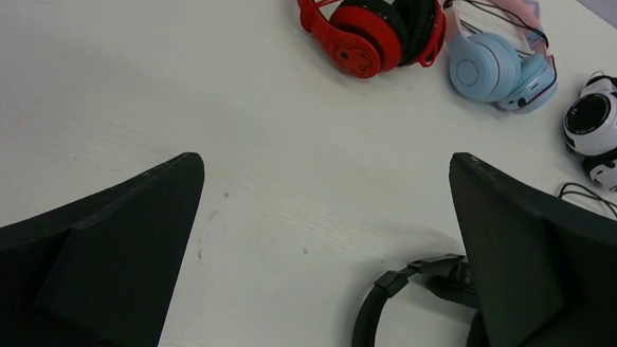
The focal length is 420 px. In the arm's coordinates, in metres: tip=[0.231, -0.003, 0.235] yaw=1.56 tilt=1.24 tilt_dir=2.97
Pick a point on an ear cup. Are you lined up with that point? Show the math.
Ear cup: pixel (367, 17)
Where the gripper would land if lowered straight down: (217, 215)
Gap right in the picture: about 0.114 m
Gap up in the picture: about 0.185 m
Picture right, in the arm's axes = (cos(yaw), sin(yaw)) = (cos(1.56), sin(1.56)) = (0.011, 1.000)
Picture up, in the arm's axes = (-sin(yaw), cos(yaw)) = (-1.000, 0.011)
Move = gap right * picture right + gap up * picture up = 0.114 * (0.011, 1.000) + 0.185 * (-1.000, 0.011) = (-0.184, 0.116) m
Goal = tip + move = (0.231, -0.003) + (-0.184, 0.116) = (0.047, 0.113) m
Length of the move = sqrt((-0.184)^2 + 0.116^2) = 0.218 m
Lined up (within 0.02 m)? 0.218 >= 0.02, so no
